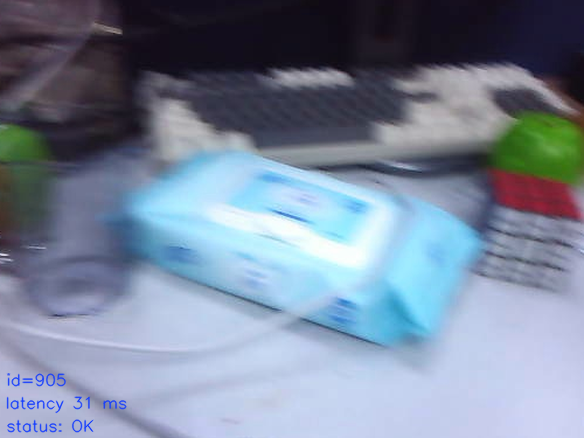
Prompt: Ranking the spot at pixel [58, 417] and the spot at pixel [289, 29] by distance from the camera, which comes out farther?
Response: spot at pixel [289, 29]

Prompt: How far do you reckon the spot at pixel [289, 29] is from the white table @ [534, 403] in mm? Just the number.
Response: 439

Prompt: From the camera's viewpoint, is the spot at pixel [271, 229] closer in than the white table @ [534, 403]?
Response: nope

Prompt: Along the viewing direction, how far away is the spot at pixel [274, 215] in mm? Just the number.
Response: 341

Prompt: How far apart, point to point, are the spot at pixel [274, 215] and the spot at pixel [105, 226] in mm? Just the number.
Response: 105

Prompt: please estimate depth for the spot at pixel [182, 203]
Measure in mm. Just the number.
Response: 342

